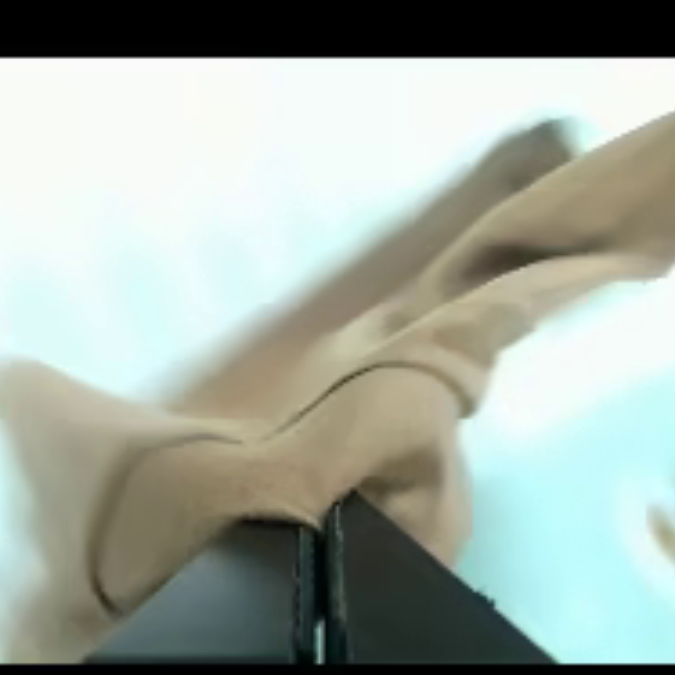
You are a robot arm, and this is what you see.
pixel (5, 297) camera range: 55.3cm.
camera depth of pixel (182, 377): 59.4cm.
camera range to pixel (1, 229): 56.2cm.
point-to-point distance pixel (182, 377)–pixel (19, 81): 22.6cm.
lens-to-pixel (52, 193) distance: 58.5cm.
